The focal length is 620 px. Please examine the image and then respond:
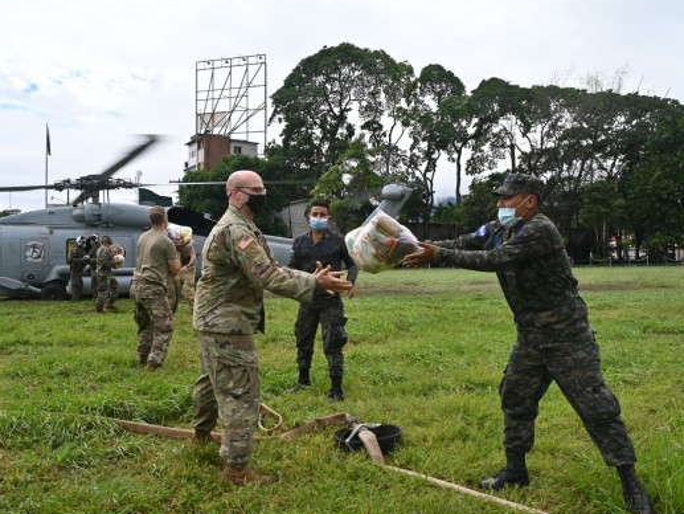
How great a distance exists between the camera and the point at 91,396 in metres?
5.43

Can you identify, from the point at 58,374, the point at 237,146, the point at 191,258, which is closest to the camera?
the point at 58,374

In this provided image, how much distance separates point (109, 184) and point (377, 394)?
12237 millimetres

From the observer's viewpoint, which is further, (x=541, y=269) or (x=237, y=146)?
(x=237, y=146)

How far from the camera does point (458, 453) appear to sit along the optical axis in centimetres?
443

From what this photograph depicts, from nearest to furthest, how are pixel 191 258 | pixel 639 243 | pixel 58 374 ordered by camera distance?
pixel 58 374
pixel 191 258
pixel 639 243

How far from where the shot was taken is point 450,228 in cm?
4656

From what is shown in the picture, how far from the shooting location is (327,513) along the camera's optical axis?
11.4 feet

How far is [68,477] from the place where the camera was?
3.97 metres

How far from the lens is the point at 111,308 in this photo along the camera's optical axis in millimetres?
13389

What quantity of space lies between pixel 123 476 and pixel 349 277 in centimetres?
320

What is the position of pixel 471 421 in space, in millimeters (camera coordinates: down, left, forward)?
(1377, -1083, 5174)

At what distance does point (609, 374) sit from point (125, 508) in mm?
5391

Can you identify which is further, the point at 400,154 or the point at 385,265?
the point at 400,154

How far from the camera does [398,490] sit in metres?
3.77

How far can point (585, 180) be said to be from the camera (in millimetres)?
47080

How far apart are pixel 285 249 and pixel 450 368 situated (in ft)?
37.9

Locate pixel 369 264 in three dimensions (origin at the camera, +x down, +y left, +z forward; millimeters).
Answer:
(45, -171, 3816)

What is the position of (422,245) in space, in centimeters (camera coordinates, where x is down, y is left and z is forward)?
(-7, -49, 378)

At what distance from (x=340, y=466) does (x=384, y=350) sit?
14.3ft

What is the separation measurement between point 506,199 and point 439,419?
229cm

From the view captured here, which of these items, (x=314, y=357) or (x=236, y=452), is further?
(x=314, y=357)

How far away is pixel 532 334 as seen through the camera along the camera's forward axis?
12.0 feet
